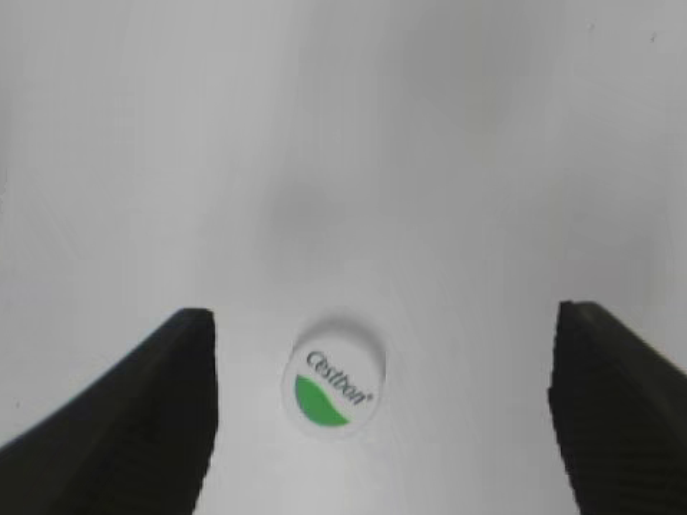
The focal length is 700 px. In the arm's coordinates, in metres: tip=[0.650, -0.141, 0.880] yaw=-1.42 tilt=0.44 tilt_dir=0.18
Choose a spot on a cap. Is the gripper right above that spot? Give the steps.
Cap: pixel (379, 388)
Spot straight below the gripper: (384, 295)
Offset right in the picture ≈ -0.002 m
Offset up in the picture ≈ -0.028 m
Picture right, in the arm's axes = (cos(yaw), sin(yaw)) = (cos(-1.42), sin(-1.42)) = (0.150, -0.989)
Picture up, in the arm's axes = (-sin(yaw), cos(yaw)) = (0.989, 0.150)
Move = offset right × picture right + offset up × picture up = -0.002 × (0.150, -0.989) + (-0.028) × (0.989, 0.150) = (-0.028, -0.002) m
New position = tip + move = (0.650, -0.141) + (-0.028, -0.002) = (0.622, -0.143) m
Length of the move = √((-0.028)² + (-0.002)²) = 0.028 m
Lined up (within 0.02 m)? 0.028 ≥ 0.02, so no
